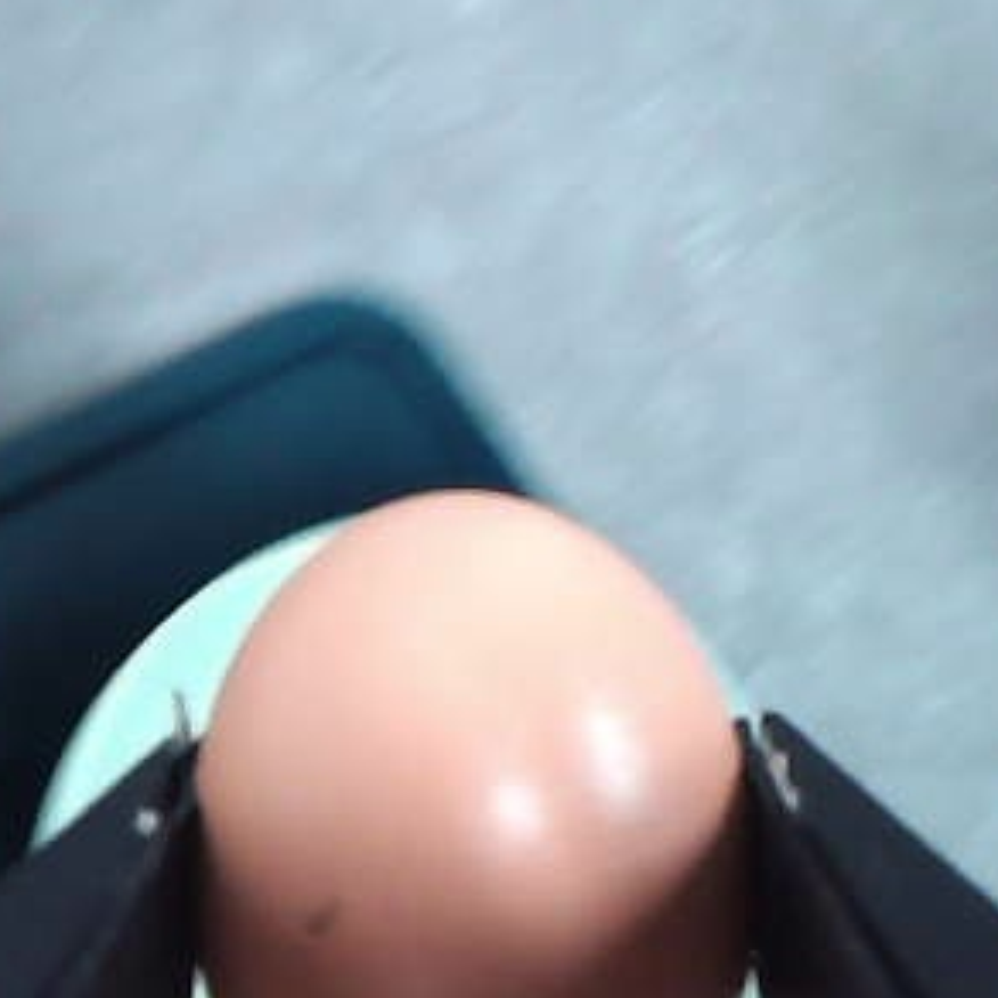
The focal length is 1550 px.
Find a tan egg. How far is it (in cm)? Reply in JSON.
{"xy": [480, 883], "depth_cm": 10.0}
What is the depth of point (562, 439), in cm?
39.6
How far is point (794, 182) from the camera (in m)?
0.454
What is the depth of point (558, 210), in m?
0.429
